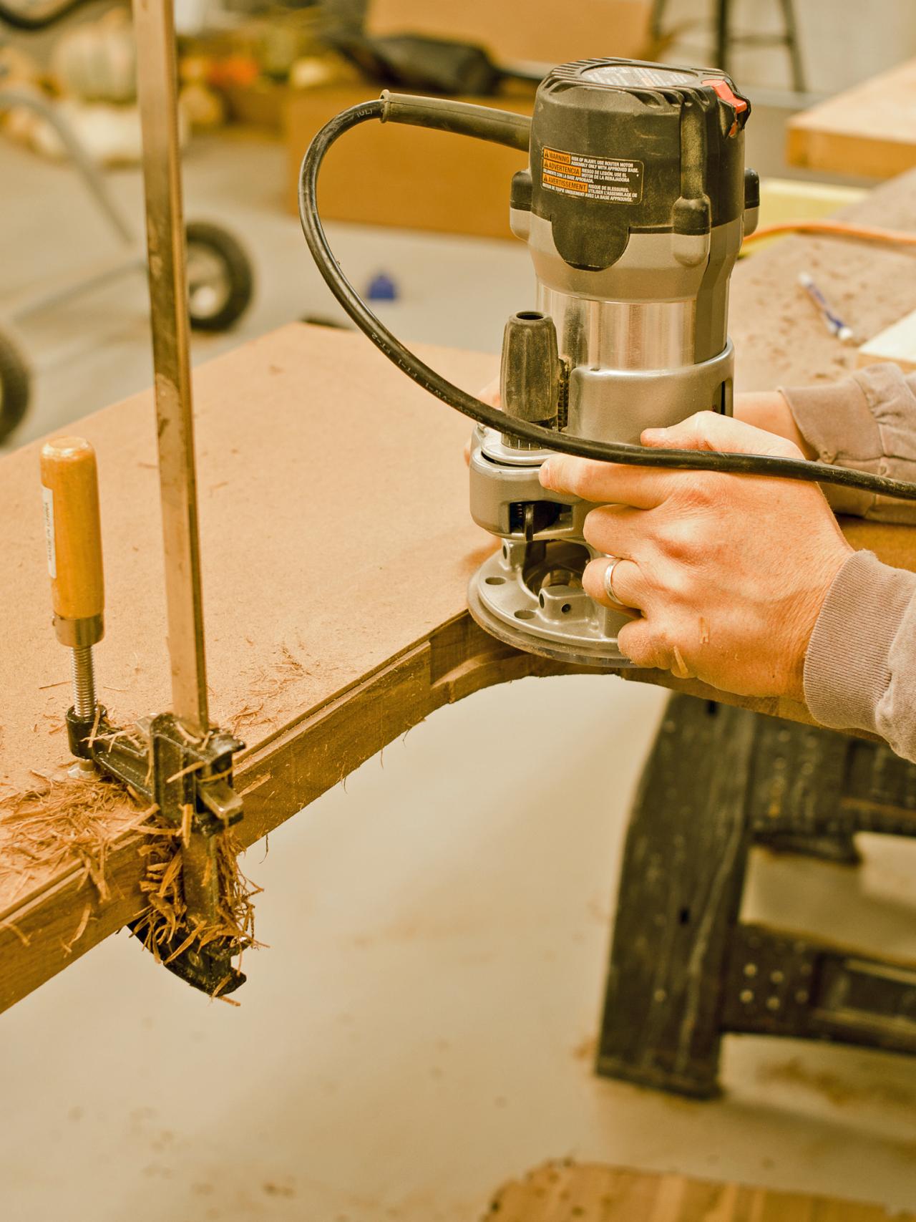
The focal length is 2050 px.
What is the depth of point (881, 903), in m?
1.89
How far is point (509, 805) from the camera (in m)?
1.99
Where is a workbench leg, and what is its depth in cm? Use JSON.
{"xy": [678, 900], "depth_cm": 160.5}
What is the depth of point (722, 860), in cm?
160.5
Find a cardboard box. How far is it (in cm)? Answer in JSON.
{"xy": [404, 167], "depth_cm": 363.4}
